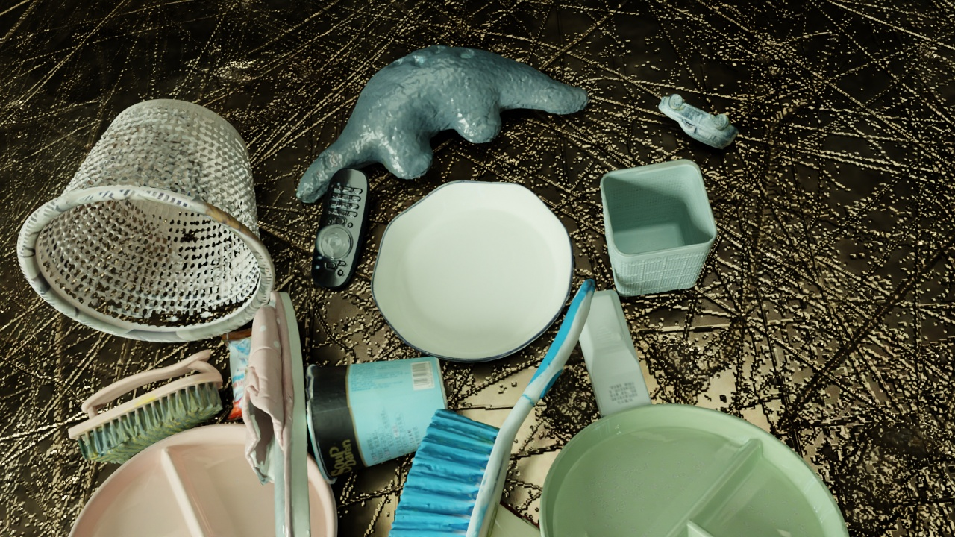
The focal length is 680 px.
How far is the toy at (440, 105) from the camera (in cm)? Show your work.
Opposite edges: (298, 198), (573, 86)
Physical size ~ 34.2 cm
Size in pixels = sqrt((573 - 298)**2 + (198 - 86)**2) = 297 px
Distance from the camera = focal length * physical size / size in pixels = 680 * 34.2 / 297 = 78.3 cm
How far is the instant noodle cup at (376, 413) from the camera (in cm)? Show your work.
Opposite edges: (306, 407), (446, 407)
Physical size ~ 12.9 cm
Size in pixels = 446 - 306 = 140 px
Distance from the camera = focal length * physical size / size in pixels = 680 * 12.9 / 140 = 62.7 cm
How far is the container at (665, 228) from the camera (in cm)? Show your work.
Opposite edges: (650, 164), (670, 290)
Physical size ~ 12.2 cm
Size in pixels = sqrt((670 - 650)**2 + (290 - 164)**2) = 128 px
Distance from the camera = focal length * physical size / size in pixels = 680 * 12.2 / 128 = 64.8 cm
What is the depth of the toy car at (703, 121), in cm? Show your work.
Opposite edges: (658, 105), (735, 137)
Physical size ~ 9.1 cm
Size in pixels = sqrt((735 - 658)**2 + (137 - 105)**2) = 83 px
Distance from the camera = focal length * physical size / size in pixels = 680 * 9.1 / 83 = 74.6 cm
